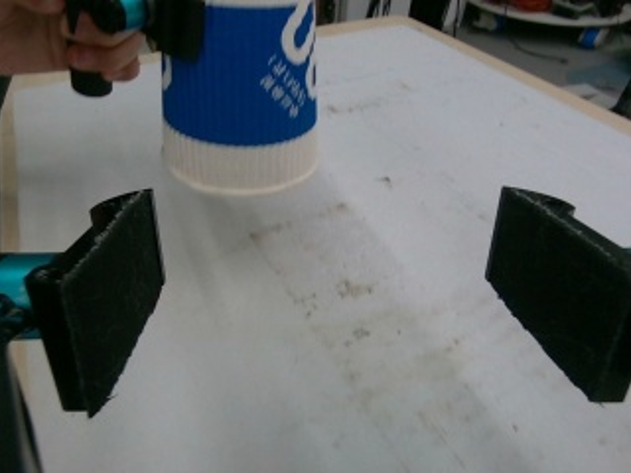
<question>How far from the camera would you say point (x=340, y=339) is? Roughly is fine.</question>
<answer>Its depth is about 230mm.</answer>
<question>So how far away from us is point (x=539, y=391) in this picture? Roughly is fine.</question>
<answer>Point (x=539, y=391) sits about 216mm away.</answer>
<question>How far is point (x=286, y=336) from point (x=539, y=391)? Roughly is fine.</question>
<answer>I get 128mm.</answer>
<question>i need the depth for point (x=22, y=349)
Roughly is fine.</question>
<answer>215mm.</answer>
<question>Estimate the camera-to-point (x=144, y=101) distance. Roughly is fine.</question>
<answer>That's 417mm.</answer>
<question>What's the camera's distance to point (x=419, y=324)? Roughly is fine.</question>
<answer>241mm from the camera.</answer>
